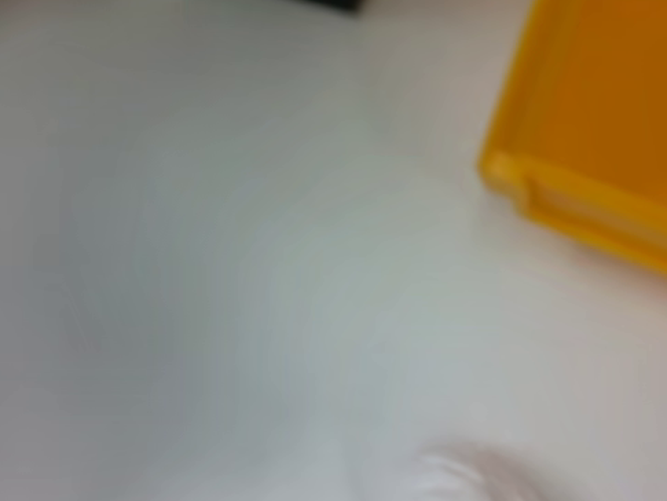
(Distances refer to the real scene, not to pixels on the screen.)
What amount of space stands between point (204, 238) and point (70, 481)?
9.8 centimetres

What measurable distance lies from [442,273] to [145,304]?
11.0cm

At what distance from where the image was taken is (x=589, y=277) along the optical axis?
29.2 cm

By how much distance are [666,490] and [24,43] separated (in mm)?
298

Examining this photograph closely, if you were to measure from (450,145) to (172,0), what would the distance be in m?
0.133

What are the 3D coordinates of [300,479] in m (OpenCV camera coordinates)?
(-0.011, 0.079, 0.287)

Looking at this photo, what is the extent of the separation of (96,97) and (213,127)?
0.051 metres

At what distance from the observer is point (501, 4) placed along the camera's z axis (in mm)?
321

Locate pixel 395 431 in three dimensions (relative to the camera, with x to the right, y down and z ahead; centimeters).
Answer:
(2.1, 6.2, 28.7)

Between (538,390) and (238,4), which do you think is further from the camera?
(238,4)

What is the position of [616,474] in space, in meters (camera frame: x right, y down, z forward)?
(0.093, 0.073, 0.276)

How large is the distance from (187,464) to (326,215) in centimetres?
10.2

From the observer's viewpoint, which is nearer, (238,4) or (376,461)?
(376,461)

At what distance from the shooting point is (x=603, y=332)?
287 mm

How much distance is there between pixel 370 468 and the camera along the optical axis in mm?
285

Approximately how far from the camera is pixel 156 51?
0.339 metres

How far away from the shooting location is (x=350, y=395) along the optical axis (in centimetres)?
29.2

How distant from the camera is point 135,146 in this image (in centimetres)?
32.4

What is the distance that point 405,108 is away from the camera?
0.315m

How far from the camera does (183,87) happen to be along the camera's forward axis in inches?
12.94

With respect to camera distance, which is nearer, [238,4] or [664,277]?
[664,277]
